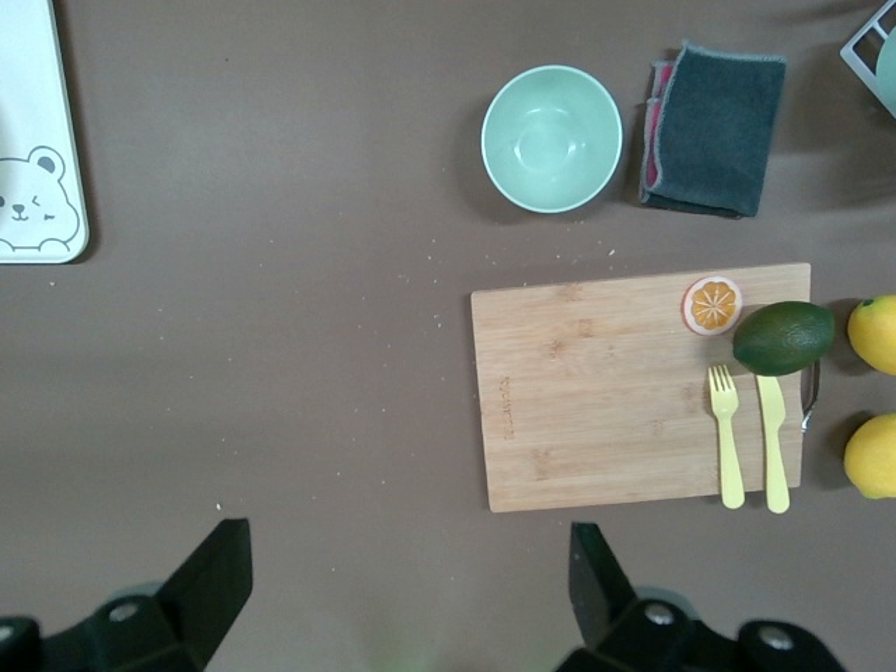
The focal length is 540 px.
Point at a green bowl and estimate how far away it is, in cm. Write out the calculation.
Location: (552, 126)
Edge pixels: (552, 66), (552, 212)
Span in pixels = 212 - 66 = 146 px
Real span: about 12.0 cm
Distance from the camera = focal length * real span / span in pixels = 540 * 12.0 / 146 = 44.4 cm
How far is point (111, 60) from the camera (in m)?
0.504
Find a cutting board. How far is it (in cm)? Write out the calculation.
Location: (592, 367)
Edge pixels: (639, 277), (658, 499)
Span in pixels = sqrt((658 - 639)^2 + (499 - 277)^2) = 223 px
Real span: about 23.7 cm
Distance from the camera = focal length * real span / span in pixels = 540 * 23.7 / 223 = 57.4 cm
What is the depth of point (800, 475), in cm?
56.4
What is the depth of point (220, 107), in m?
0.510
